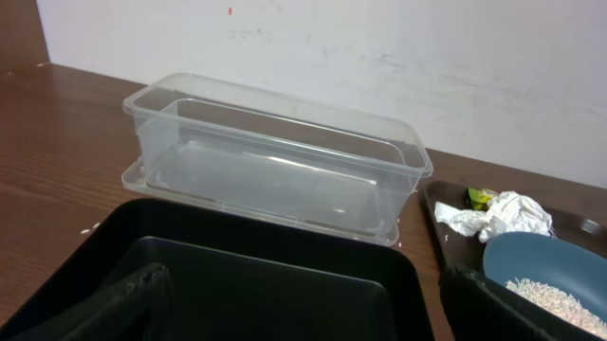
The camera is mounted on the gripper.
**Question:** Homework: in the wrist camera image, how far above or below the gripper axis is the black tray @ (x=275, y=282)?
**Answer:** You need 14.2 cm down.

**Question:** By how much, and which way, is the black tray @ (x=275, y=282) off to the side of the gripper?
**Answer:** Estimate: 2.7 cm left.

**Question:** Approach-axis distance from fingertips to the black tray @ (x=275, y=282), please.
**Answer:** The black tray @ (x=275, y=282): 13.6 cm.

